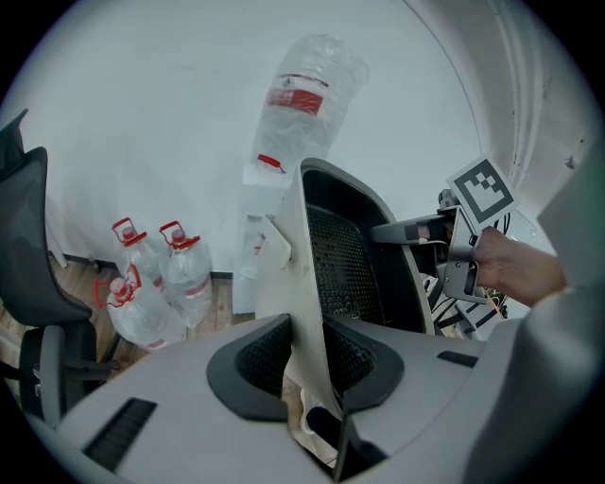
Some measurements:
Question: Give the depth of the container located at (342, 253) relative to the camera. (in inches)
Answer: Depth: 7.9 inches.

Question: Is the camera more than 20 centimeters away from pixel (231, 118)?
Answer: yes

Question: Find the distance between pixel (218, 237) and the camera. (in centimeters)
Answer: Maybe 77.4 centimeters.

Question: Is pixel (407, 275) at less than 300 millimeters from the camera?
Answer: yes

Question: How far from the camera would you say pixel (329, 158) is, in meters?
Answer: That's 0.669 meters.

